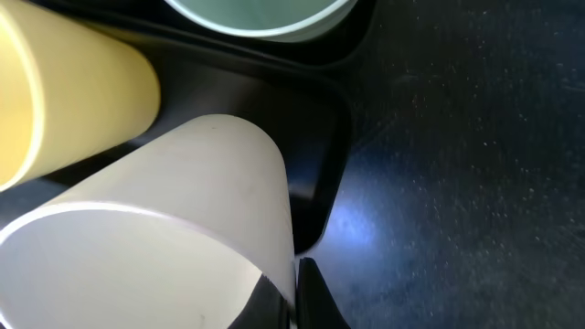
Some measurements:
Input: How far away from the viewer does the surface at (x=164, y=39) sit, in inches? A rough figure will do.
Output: It's about 7 inches away.
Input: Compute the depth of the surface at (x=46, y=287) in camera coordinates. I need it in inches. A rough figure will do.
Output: The depth is 3 inches.
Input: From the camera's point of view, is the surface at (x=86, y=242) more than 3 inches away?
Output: Yes.
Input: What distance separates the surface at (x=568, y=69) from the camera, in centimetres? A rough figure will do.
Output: 14 centimetres from the camera.
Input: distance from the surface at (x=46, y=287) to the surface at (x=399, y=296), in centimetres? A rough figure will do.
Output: Close to 18 centimetres.
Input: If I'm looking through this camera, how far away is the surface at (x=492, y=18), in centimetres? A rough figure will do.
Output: Maybe 14 centimetres.
